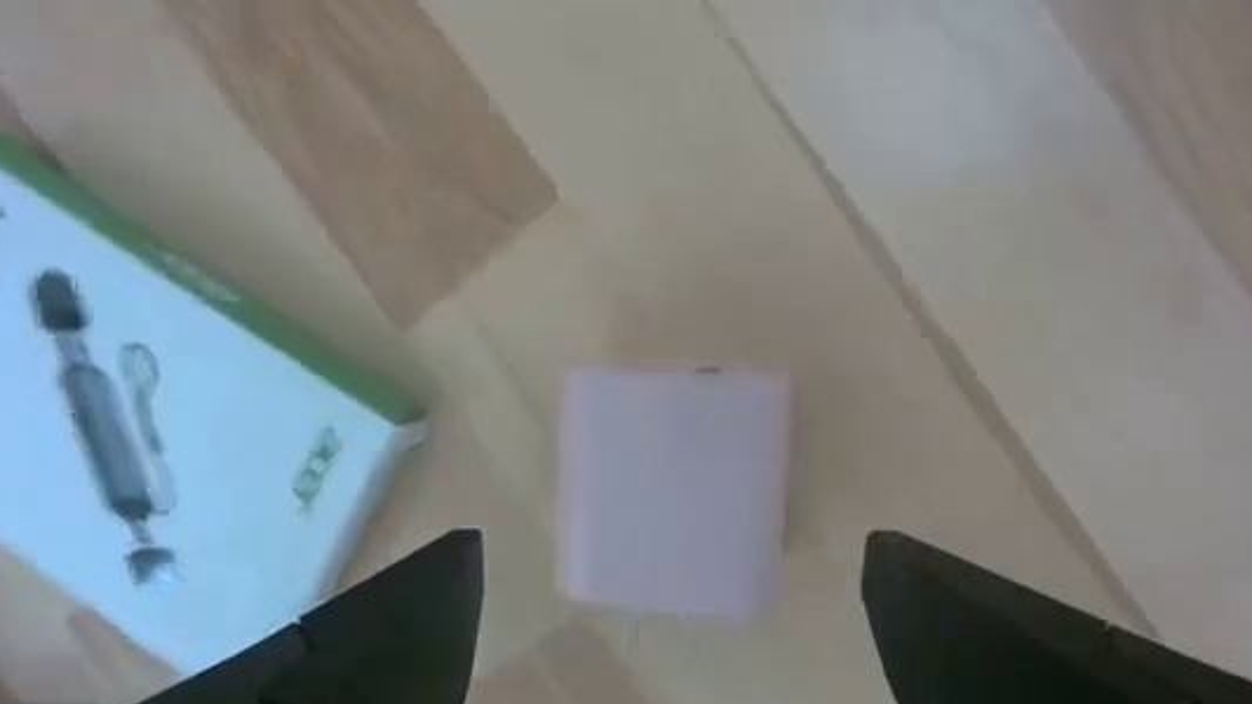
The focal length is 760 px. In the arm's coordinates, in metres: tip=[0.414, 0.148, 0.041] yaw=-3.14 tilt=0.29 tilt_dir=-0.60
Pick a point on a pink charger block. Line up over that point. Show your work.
Pink charger block: at (672, 491)
Going straight down, the gripper lands at: (698, 501)
Gap right in the picture ≈ -0.004 m
Gap up in the picture ≈ 0.001 m
Picture right, in the arm's axes = (cos(yaw), sin(yaw)) = (cos(-3.14), sin(-3.14)) = (-1.000, -0.002)
Picture up, in the arm's axes = (-sin(yaw), cos(yaw)) = (0.002, -1.000)
Move = gap right × picture right + gap up × picture up = -0.004 × (-1.000, -0.002) + 0.001 × (0.002, -1.000) = (0.004, -0.001) m
New position = tip + move = (0.414, 0.148) + (0.004, -0.001) = (0.418, 0.147) m
Length of the move = √(0.004² + (-0.001)²) = 0.004 m
Lined up before the move (within 0.02 m)? 0.004 < 0.02, so yes
